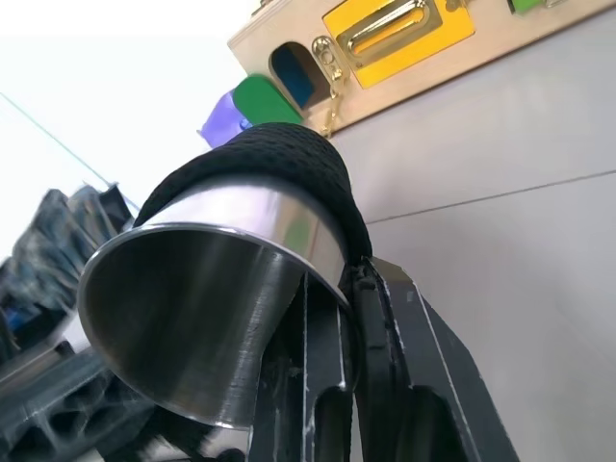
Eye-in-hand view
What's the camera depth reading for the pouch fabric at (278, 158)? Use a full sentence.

The distance between the lens and the pouch fabric at (278, 158) is 8.8 cm.

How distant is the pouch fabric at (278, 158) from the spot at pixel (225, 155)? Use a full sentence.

A string stretched from the spot at pixel (225, 155) to the pouch fabric at (278, 158) would measure 1.2 cm.

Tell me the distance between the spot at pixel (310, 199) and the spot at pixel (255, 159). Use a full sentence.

The actual distance between the spot at pixel (310, 199) and the spot at pixel (255, 159) is close to 1.6 cm.

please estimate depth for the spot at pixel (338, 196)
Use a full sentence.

As far as I can tell, the spot at pixel (338, 196) is 9.3 cm from the camera.

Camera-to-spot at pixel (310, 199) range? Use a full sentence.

Along the camera's viewing axis, the spot at pixel (310, 199) is 8.9 cm out.

